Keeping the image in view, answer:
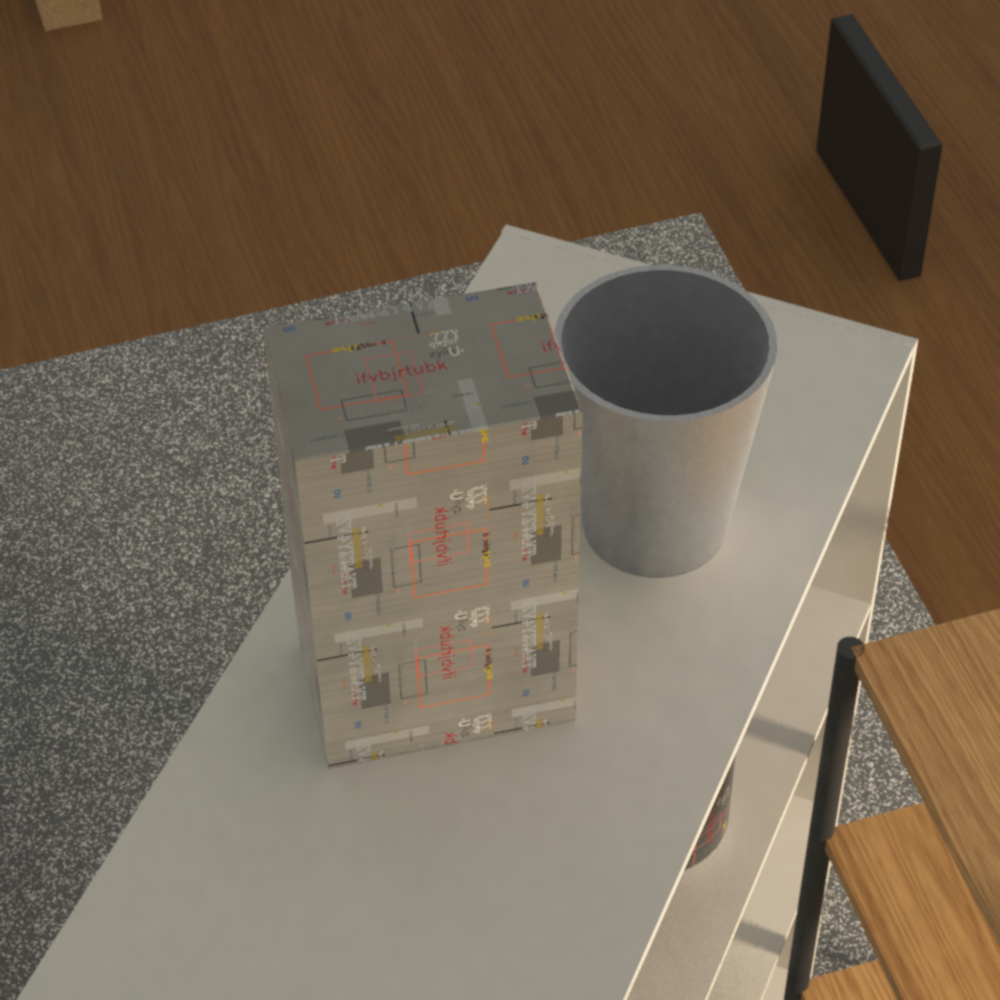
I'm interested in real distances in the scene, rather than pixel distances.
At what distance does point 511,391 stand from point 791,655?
0.410 meters

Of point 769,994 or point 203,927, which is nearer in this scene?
point 203,927

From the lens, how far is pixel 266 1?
3.489 metres

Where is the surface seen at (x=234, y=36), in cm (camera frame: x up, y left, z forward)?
(66.1, 37.9, 343.5)

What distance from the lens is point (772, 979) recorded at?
1.460 meters

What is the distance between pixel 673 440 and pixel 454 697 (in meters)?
0.126

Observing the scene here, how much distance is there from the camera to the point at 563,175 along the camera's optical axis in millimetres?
3226

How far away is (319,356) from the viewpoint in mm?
817

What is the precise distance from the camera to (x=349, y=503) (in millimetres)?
806

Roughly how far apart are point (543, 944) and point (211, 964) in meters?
0.119

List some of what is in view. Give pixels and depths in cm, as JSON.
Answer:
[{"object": "cup", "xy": [664, 367], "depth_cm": 97.4}]

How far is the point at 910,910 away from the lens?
3.778ft

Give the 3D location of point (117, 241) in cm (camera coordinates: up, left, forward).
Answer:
(33.8, 50.0, 314.6)

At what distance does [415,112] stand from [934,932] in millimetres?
2319

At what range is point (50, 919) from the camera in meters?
1.499

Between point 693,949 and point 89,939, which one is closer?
point 89,939

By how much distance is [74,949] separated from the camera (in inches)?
33.93

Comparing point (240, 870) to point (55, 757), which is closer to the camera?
point (240, 870)
